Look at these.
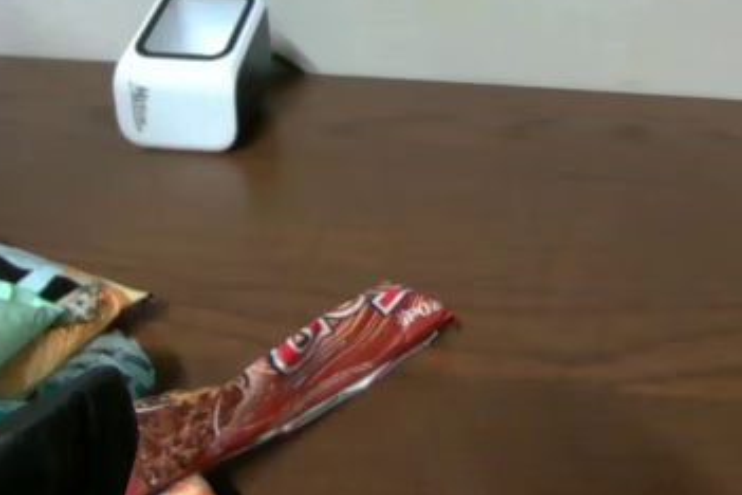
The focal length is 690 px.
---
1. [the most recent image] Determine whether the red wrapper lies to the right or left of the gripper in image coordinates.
left
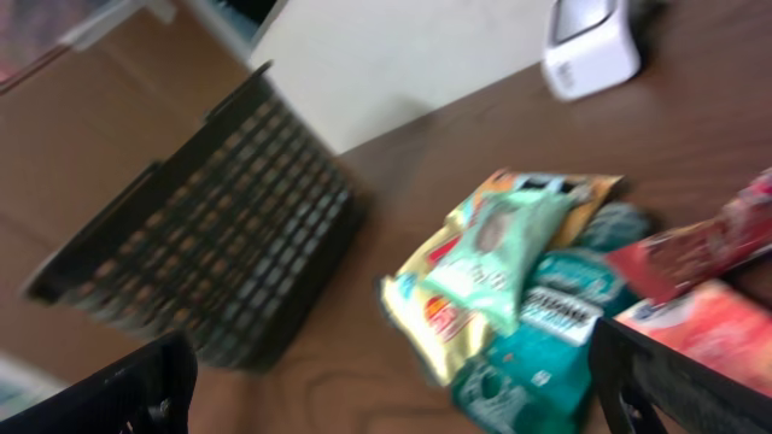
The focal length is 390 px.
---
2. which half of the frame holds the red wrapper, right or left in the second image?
right
